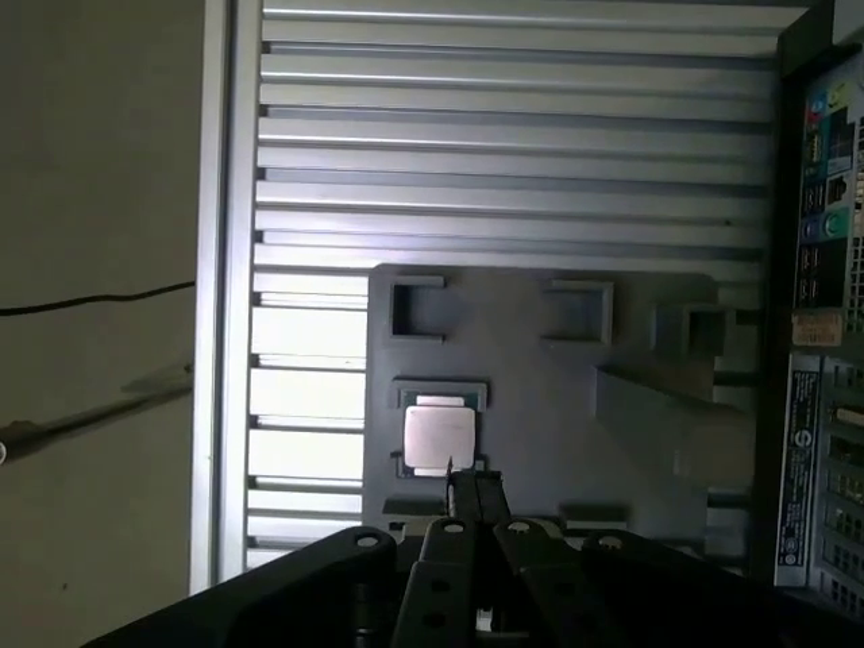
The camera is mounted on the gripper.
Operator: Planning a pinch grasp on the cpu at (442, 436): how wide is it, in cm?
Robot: 4.4 centimeters
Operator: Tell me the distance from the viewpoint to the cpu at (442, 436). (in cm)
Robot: 32.0 centimeters
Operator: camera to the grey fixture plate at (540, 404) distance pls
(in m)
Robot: 0.334 meters
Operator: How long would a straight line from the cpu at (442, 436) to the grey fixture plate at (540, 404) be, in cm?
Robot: 6.6 centimeters
